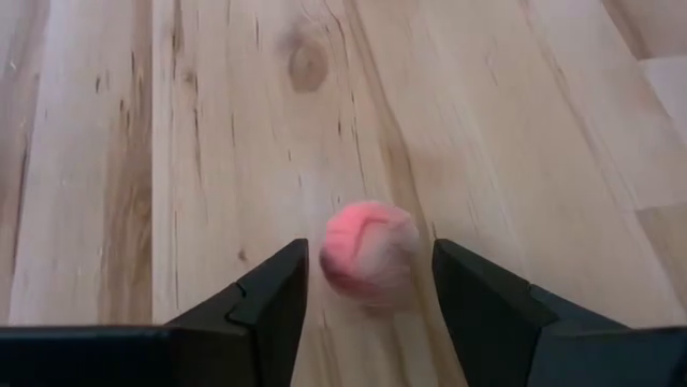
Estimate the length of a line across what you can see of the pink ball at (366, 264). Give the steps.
True size ≈ 3.2 cm
Endpoints: (360, 302), (377, 202)
Size in the image = √((377 - 360)² + (302 - 202)²) = 101 px
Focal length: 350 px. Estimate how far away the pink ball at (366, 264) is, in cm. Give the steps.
Distance from the camera = focal length · true size / size in the image = 350 · 3.2 / 101 = 11.1 cm
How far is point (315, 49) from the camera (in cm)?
15.4
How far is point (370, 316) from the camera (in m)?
0.12
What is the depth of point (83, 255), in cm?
11.6
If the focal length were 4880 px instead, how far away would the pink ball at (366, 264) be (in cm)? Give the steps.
Distance from the camera = focal length · true size / size in the image = 4880 · 3.2 / 101 = 154.6 cm
